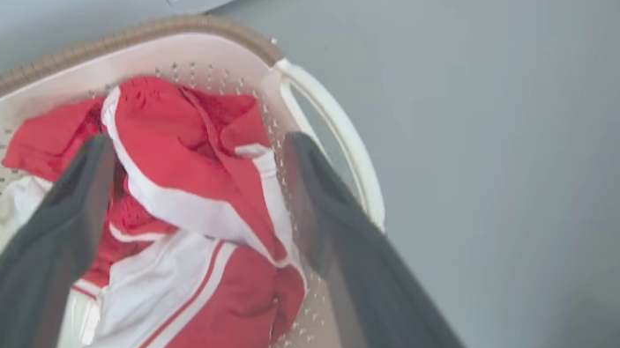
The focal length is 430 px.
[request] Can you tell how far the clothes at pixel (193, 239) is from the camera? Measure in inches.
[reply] Approximately 11.6 in
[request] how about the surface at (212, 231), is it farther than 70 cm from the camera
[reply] No
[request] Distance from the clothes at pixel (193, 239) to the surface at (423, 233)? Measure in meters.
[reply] Approximately 0.228 m
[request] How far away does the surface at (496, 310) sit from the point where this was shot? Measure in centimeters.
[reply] Approximately 43.7 cm
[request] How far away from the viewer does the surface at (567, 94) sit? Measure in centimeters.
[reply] Approximately 49.0 cm
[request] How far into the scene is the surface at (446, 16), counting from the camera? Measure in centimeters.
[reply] Approximately 48.6 cm
